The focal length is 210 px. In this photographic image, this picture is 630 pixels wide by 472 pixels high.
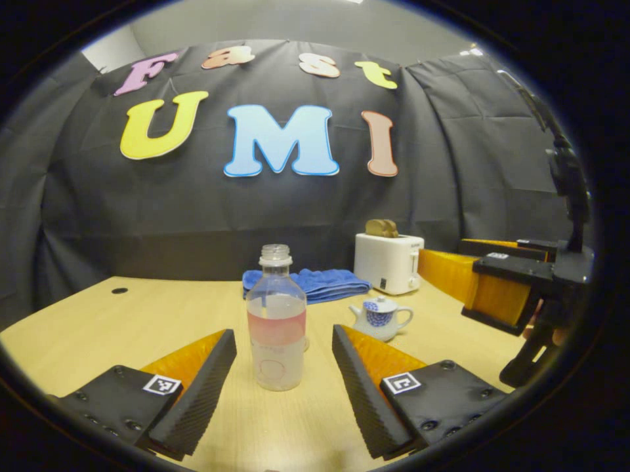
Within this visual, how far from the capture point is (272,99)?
584 millimetres

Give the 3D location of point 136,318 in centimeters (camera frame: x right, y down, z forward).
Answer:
(-38.1, 20.9, 30.0)

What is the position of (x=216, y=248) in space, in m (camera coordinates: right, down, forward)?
(-0.297, 0.044, 0.587)

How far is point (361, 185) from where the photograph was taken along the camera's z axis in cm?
66.9

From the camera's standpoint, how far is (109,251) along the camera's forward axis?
0.501 meters

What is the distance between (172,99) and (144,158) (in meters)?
0.300

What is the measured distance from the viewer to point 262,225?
0.609 m

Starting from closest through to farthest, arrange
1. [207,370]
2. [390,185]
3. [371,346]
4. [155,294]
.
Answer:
[207,370], [371,346], [155,294], [390,185]

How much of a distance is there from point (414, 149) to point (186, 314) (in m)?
0.981

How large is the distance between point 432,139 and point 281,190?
0.726 metres

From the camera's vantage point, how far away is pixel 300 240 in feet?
2.089

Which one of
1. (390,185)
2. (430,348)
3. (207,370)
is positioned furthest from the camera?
(390,185)

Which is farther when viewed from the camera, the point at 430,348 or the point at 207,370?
the point at 430,348

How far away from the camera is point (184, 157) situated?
1.777 feet

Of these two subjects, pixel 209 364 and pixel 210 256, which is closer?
pixel 209 364

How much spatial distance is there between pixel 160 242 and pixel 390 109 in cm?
104.8

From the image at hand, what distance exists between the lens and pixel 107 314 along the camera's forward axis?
27.5 centimetres

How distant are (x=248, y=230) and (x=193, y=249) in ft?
0.625

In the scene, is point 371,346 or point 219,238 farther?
point 219,238

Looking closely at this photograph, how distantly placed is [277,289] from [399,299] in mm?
429

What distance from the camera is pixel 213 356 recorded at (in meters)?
0.089

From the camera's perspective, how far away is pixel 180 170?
543 mm

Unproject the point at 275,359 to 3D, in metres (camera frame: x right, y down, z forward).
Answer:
(-0.036, 0.150, 0.186)
